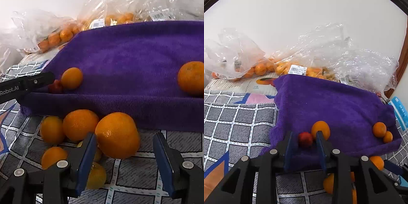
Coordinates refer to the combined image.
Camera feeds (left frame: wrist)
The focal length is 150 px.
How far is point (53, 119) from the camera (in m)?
0.163
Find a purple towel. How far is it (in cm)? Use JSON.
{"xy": [146, 59], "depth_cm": 23.5}
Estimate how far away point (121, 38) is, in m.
0.294
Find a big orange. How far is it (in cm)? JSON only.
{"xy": [118, 134], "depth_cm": 11.1}
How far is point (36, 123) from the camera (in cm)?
19.6
